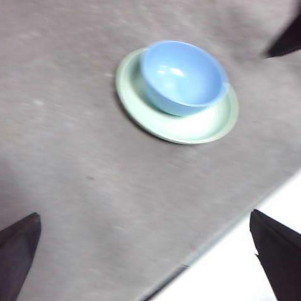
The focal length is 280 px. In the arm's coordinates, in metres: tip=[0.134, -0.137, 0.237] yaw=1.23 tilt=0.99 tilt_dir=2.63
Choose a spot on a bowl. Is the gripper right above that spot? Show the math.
Bowl: pixel (182, 75)
Spot straight below the gripper: (95, 297)
Error right in the picture ≈ 0.112 m
Error up in the picture ≈ 0.338 m
Picture right, in the arm's axes = (cos(yaw), sin(yaw)) = (cos(1.23), sin(1.23)) = (0.334, 0.942)
Picture up, in the arm's axes = (-sin(yaw), cos(yaw)) = (-0.942, 0.334)
Move = error right * picture right + error up * picture up = 0.112 * (0.334, 0.942) + 0.338 * (-0.942, 0.334) = (-0.281, 0.218) m
Goal = tip + move = (0.134, -0.137) + (-0.281, 0.218) = (-0.147, 0.081) m
Distance to move = sqrt((-0.281)^2 + 0.218^2) = 0.356 m
Lined up (within 0.02 m)? 0.356 >= 0.02, so no
